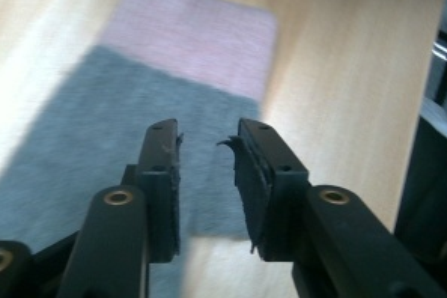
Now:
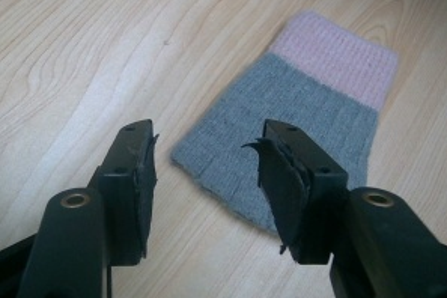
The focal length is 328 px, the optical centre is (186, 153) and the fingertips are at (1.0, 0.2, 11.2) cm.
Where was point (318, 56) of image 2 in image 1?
[166, 37]
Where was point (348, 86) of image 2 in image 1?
[212, 73]
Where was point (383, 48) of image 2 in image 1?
[254, 10]
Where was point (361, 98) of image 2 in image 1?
[232, 86]
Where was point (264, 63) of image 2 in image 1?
[90, 63]
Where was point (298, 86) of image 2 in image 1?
[142, 87]
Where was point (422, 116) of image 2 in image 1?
[320, 89]
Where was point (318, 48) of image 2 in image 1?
[165, 26]
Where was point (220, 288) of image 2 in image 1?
out of view
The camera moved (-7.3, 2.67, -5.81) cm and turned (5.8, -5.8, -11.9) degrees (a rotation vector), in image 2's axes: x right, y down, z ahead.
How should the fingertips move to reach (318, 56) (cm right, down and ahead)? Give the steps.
In image 1: (166, 37)
Lens distortion: small
Corrected for the turn = (166, 37) rotated by (-5.8, 5.8, 11.9) degrees = (219, 75)
Shift in x = 219 - 318 = -99 px
Pixels from centre = 219 - 186 = 33 px
Depth = (focal length · move right - pixels from centre · move ahead) / shift = (328 · (-7.3) - 33 · (-5.81)) / (-99) = (-2394.4 - (-191.73)) / (-99) = -2202.67 / (-99) = 22.2 cm
Right of the camera = (x - centre x) · depth / focal length = (318 - 186) · 22.2 / 328 = 8.9 cm
Down from the camera = (y - centre y) · depth / focal length = (56 - 153) · 22.2 / 328 = -6.6 cm
From the fingertips = (right, down, depth) - fingertips = (8.9, -6.6, 22.2) - (1.0, 0.2, 11.2) = (7.9, -6.8, 11.0) cm
If I closed now, would that point be between the fingertips? no
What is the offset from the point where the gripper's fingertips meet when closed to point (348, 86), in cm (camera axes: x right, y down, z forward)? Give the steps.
In image 1: (212, 73)
Lens distortion: small
Corrected for the turn = (212, 73) rotated by (-5.8, 5.8, 11.9) degrees = (257, 117)
Shift in x = 257 - 348 = -91 px
Pixels from centre = 257 - 186 = 71 px
Depth = (focal length · move right - pixels from centre · move ahead) / shift = (328 · (-7.3) - 71 · (-5.81)) / (-91) = (-2394.4 - (-412.51)) / (-91) = -1981.89 / (-91) = 21.8 cm
Right of the camera = (x - centre x) · depth / focal length = (348 - 186) · 21.8 / 328 = 10.8 cm
Down from the camera = (y - centre y) · depth / focal length = (86 - 153) · 21.8 / 328 = -4.5 cm
From the fingertips = (right, down, depth) - fingertips = (10.8, -4.5, 21.8) - (1.0, 0.2, 11.2) = (9.8, -4.7, 10.6) cm
If I closed now, would that point be between the fingertips? no
